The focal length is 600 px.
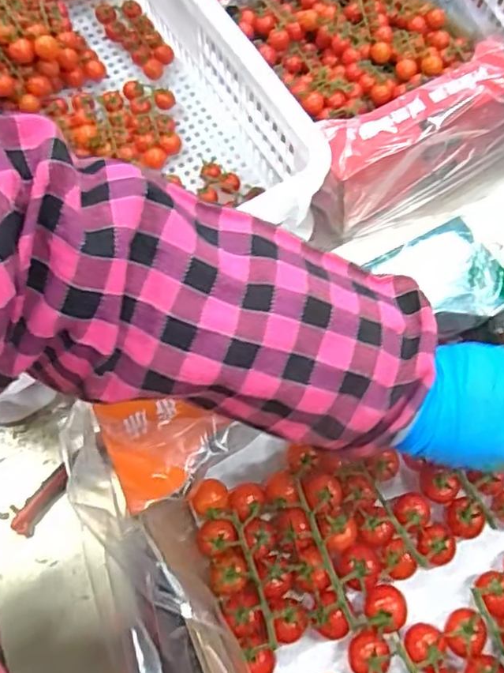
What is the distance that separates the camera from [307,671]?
16.33 inches

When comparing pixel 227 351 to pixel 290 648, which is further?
pixel 290 648

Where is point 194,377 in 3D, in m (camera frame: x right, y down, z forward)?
(-0.026, 0.018, 0.301)

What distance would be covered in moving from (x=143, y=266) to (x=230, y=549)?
0.732 feet

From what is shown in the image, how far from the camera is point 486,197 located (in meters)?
0.669

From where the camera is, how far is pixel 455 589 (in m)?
0.415

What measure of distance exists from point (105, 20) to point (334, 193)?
359 mm

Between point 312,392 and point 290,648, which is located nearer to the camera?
point 312,392

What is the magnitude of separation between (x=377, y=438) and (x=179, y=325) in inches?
4.88

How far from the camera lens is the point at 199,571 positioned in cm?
43.8

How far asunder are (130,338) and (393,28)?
0.594 meters

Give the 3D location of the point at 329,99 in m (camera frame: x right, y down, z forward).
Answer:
(0.089, -0.272, 0.647)

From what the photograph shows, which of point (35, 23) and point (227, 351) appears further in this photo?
point (35, 23)

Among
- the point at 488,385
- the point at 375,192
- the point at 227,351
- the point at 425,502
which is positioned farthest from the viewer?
the point at 375,192

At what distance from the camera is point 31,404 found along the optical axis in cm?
61.4

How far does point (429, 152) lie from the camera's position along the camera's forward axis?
0.630 metres

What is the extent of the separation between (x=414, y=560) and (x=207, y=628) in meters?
0.135

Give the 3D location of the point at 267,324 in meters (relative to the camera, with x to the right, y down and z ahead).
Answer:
(0.009, -0.007, 0.297)

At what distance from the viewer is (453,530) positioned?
1.336 feet

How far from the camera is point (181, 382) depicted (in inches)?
12.00

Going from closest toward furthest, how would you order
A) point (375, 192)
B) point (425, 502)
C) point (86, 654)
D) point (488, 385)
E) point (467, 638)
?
point (488, 385)
point (467, 638)
point (425, 502)
point (86, 654)
point (375, 192)

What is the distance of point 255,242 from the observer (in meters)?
0.314

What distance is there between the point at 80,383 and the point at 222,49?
16.53 inches
